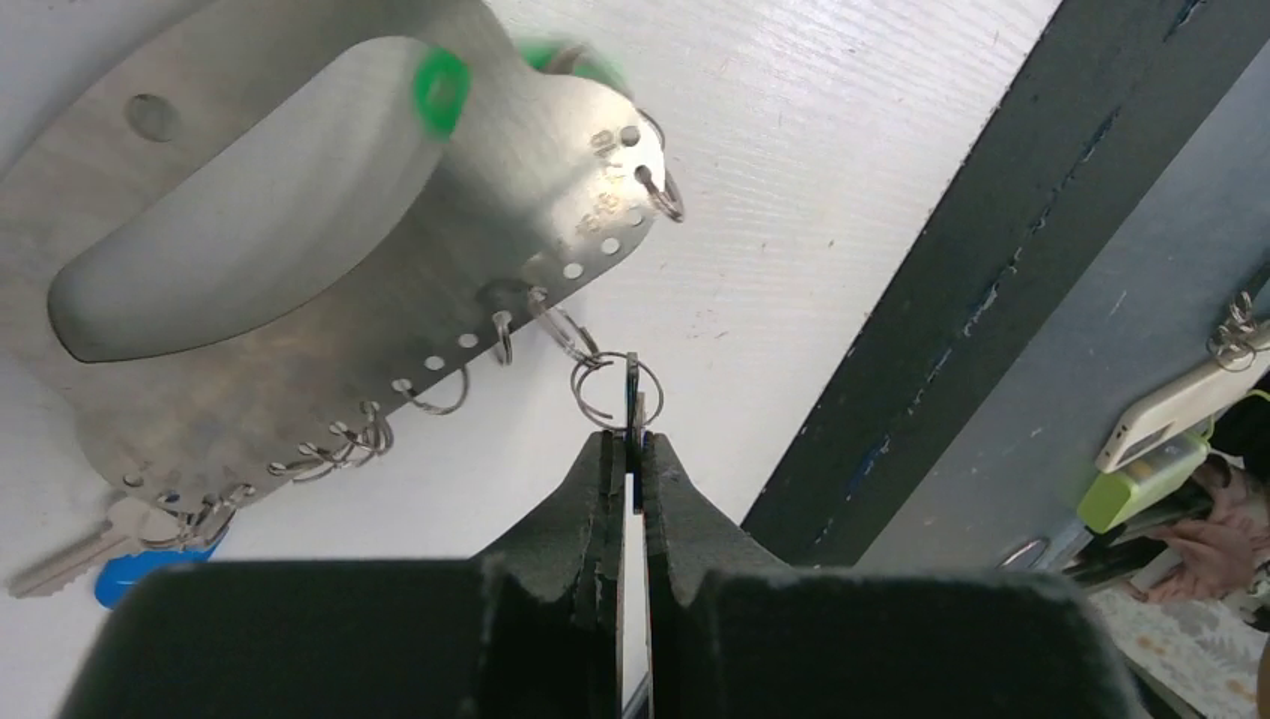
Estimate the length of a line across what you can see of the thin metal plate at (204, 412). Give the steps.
Real span ≈ 12.7 cm
Opposite edges: (40, 379), (521, 61)
Span in pixels = √((521 − 40)² + (379 − 61)²) = 577 px
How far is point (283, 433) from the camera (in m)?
0.171
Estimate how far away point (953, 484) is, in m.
0.417
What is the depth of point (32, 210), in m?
0.122
